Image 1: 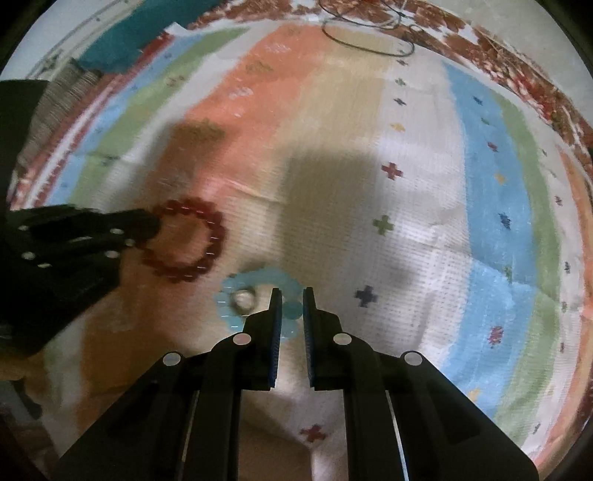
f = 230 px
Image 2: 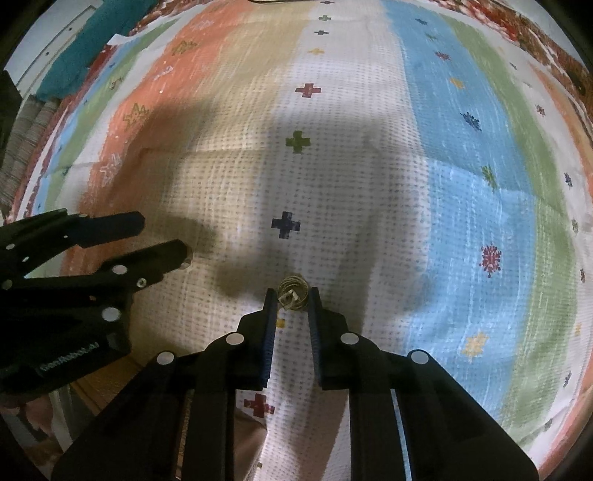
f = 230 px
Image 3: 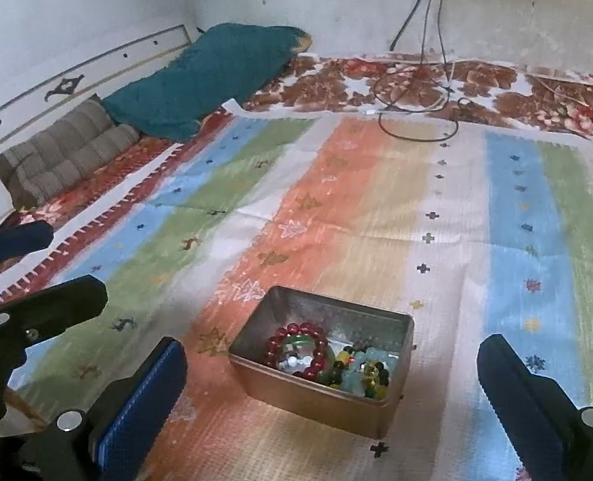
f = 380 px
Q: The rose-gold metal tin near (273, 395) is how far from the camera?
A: 308 mm.
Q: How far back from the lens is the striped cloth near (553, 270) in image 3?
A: 388 mm.
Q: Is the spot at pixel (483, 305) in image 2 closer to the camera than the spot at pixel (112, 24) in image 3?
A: Yes.
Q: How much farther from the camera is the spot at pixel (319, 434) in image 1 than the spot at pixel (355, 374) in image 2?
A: 61 mm.
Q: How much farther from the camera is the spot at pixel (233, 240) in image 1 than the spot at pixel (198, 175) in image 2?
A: 25 mm.
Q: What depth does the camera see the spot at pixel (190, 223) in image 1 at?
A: 179 mm.
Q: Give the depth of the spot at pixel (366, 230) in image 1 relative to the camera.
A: 168 mm.
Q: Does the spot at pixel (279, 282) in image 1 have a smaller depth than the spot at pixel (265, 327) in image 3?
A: Yes.
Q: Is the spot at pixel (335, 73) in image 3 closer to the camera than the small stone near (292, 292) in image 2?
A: No.
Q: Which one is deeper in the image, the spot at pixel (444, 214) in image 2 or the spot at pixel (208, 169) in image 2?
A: The spot at pixel (208, 169) in image 2.
